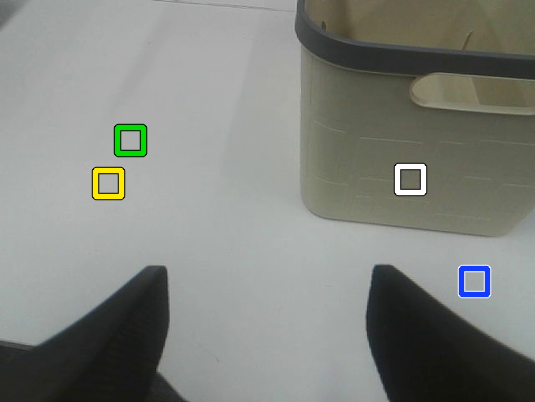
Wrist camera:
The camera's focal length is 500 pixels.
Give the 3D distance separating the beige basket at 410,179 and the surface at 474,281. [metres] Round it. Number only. 0.27
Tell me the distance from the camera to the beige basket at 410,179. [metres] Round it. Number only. 0.37
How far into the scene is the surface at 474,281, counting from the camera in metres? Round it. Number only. 0.11
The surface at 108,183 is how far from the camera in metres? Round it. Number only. 0.45
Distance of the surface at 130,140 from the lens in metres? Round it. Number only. 0.49
